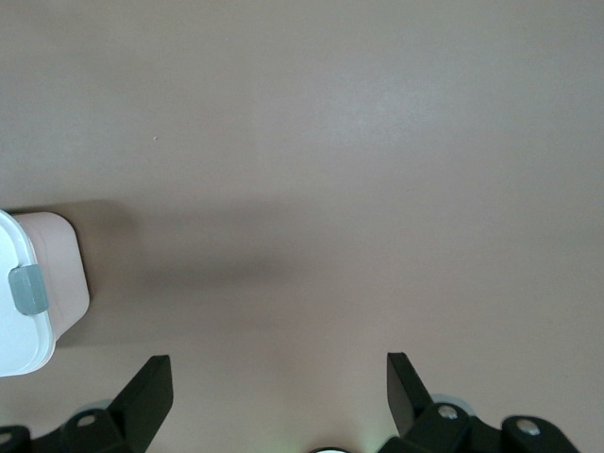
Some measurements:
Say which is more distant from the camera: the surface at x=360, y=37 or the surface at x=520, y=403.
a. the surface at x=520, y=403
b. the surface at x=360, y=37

a.

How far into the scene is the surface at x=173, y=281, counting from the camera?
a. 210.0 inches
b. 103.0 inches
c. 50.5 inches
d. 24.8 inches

d.

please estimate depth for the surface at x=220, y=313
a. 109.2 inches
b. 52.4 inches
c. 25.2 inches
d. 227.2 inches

c.

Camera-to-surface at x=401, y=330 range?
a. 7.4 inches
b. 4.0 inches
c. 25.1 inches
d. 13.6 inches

c.

